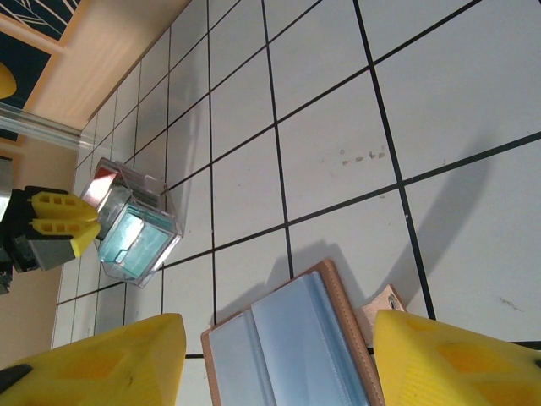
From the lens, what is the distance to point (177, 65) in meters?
0.494

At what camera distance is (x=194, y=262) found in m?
0.362

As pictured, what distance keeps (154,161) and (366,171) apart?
34.3 cm

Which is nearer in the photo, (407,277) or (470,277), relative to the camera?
(470,277)

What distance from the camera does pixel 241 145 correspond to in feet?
1.137

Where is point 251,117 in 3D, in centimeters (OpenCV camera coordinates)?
(-1.9, -9.2, 34.5)

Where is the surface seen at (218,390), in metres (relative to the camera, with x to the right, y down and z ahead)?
(-0.045, 0.159, 0.287)

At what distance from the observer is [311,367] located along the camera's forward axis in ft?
0.743

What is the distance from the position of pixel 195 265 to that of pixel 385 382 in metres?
0.297

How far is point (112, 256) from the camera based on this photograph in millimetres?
404

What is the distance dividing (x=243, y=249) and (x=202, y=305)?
0.261 feet

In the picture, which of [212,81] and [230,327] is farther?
[212,81]

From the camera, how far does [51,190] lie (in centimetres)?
35.4

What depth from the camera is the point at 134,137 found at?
55.3 centimetres

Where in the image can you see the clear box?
(135, 233)

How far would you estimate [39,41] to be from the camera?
1.966ft

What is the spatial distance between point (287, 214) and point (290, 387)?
0.428ft
